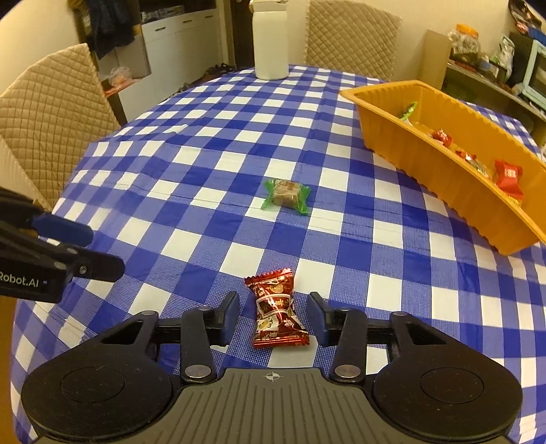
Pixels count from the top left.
distance from camera to point <96, 176> (cm): 27
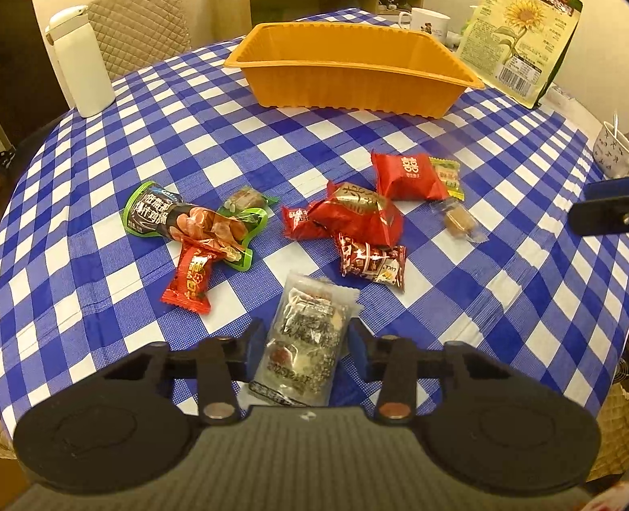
distance from camera to point <182, 295> (cm): 18
